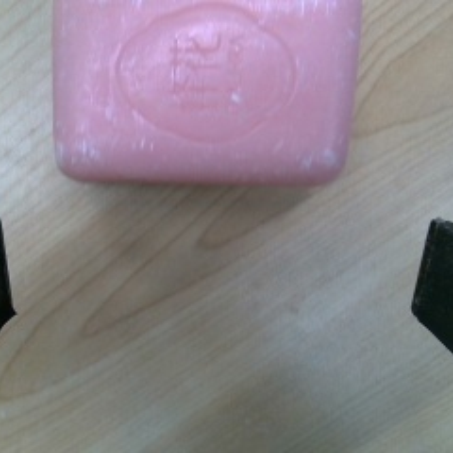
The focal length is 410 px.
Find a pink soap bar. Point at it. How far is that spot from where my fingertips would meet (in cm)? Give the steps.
Where the fingertips would meet: at (204, 234), depth ≈ 11.2 cm
Pink soap bar: at (202, 87), depth ≈ 9.6 cm
Ahead = object depth − fingertip depth = 9.6 − 11.2 = -1.6 cm
Right of the fingertips ≈ -0.2 cm
Down from the fingertips ≈ -3.5 cm
Total distance = √(ahead² + right² + down²) = √((-1.6)² + (-0.2)² + (-3.5)²) = 3.9 cm
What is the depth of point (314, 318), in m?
0.137
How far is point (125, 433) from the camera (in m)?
0.146
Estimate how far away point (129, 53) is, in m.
0.095
